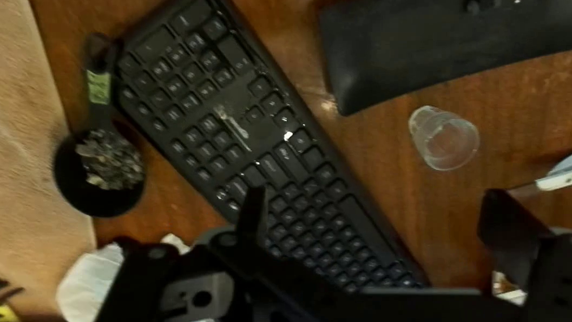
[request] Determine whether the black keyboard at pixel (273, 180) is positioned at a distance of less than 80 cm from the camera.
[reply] yes
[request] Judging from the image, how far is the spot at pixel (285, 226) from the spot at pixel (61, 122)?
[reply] 24.0 cm
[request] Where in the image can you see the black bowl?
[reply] (70, 180)
